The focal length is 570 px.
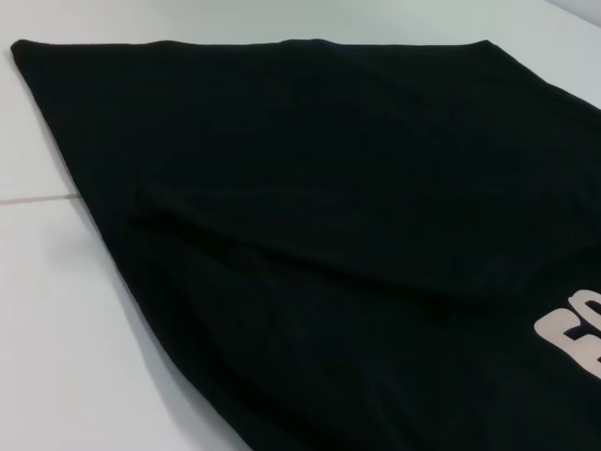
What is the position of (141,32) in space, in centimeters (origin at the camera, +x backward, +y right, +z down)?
(-48.8, -12.9, -16.6)

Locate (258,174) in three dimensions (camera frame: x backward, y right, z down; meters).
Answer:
(-0.350, -0.022, -0.033)

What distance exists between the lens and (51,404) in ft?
0.672

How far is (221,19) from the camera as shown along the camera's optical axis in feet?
1.832

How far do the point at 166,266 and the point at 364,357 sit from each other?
0.096 m

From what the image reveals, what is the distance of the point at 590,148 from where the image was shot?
0.485m

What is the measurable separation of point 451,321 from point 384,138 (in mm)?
187

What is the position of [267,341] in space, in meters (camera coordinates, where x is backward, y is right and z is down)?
(-0.227, -0.011, 0.045)

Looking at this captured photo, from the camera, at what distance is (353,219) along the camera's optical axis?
31.2 centimetres

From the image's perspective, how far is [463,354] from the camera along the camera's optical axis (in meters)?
0.259

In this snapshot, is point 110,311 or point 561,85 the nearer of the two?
point 110,311

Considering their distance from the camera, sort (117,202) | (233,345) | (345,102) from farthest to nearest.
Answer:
(345,102) > (117,202) > (233,345)

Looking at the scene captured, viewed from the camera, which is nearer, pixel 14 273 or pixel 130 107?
pixel 14 273

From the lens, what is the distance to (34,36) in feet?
1.431

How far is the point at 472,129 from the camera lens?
473 millimetres

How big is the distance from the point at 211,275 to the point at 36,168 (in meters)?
0.129

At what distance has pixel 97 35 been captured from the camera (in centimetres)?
46.3

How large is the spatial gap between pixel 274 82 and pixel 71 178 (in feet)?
0.682

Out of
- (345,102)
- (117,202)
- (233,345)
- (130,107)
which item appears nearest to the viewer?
(233,345)

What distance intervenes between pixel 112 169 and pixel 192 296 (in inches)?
4.42

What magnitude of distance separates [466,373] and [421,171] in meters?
0.177

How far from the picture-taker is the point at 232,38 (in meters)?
0.526

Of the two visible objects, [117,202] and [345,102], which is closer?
[117,202]
